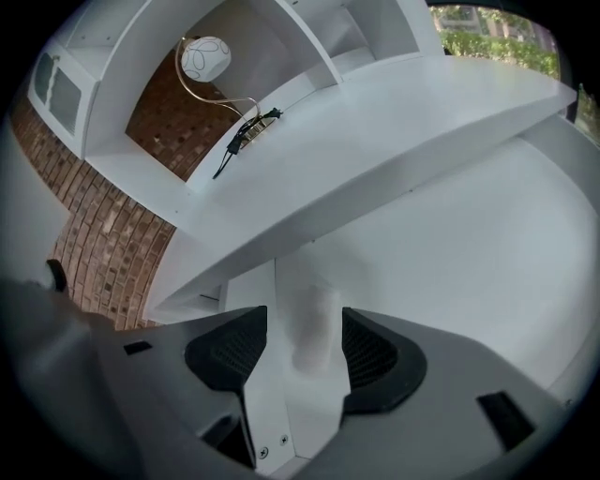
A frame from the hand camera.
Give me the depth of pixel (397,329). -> about 51 millimetres
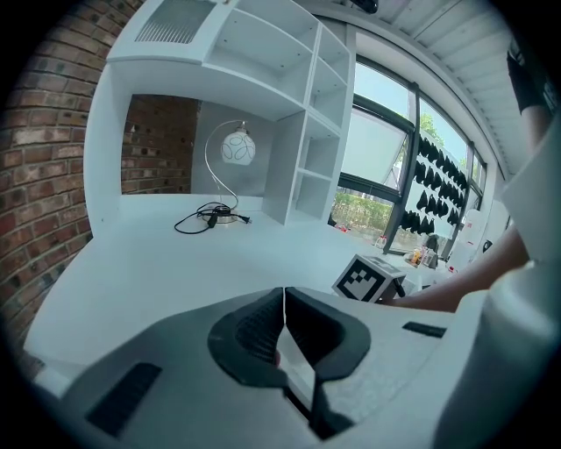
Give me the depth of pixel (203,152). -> about 892 millimetres
